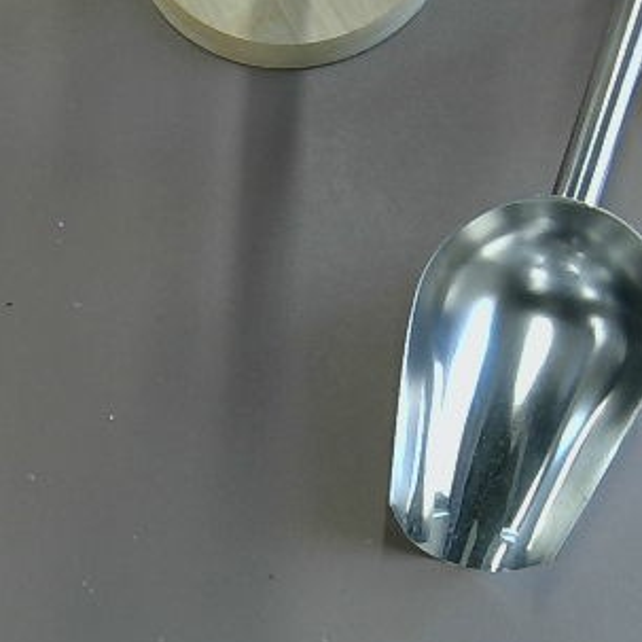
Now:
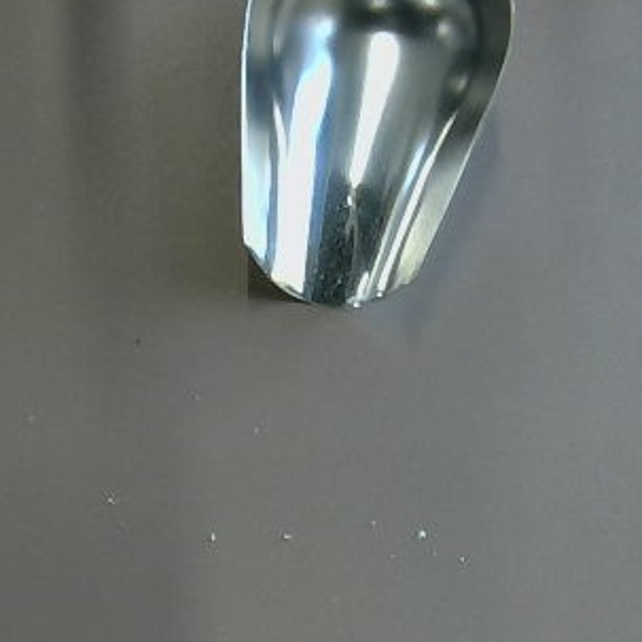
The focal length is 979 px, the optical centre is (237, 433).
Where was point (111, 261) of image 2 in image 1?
[253, 494]
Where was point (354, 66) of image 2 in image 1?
[511, 342]
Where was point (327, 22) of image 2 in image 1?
[489, 299]
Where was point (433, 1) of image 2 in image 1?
[592, 294]
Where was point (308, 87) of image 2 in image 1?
[464, 356]
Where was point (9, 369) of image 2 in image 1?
[145, 587]
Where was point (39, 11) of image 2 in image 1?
[210, 249]
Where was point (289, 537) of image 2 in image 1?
out of view
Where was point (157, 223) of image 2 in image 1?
[302, 463]
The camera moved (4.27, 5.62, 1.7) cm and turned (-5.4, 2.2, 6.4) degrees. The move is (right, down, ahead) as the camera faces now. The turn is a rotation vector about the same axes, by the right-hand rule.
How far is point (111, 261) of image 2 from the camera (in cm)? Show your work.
Match in image 1: (253, 494)
Lens distortion: small
Corrected for the turn = (253, 494) rotated by (5.4, -2.2, -6.4) degrees = (217, 402)
Disparity in y = 402 − 261 = 141 px
Pixels from centre = 402 − 433 = -31 px
Depth = (focal length × move down − pixels from centre × move ahead) ÷ disparity = (979 × 5.62 − (-31) × 1.7) ÷ 141 = (5501.98 − (-52.7)) ÷ 141 = 5554.68 ÷ 141 = 39.4 cm
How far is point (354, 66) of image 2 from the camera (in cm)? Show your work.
Match in image 1: (511, 342)
Lens distortion: small
Corrected for the turn = (511, 342) rotated by (5.4, -2.2, -6.4) degrees = (458, 221)
Disparity in y = 221 − 66 = 155 px
Pixels from centre = 221 − 433 = -212 px
Depth = (focal length × move down − pixels from centre × move ahead) ÷ disparity = (979 × 5.62 − (-212) × 1.7) ÷ 155 = (5501.98 − (-360.4)) ÷ 155 = 5862.38 ÷ 155 = 37.8 cm
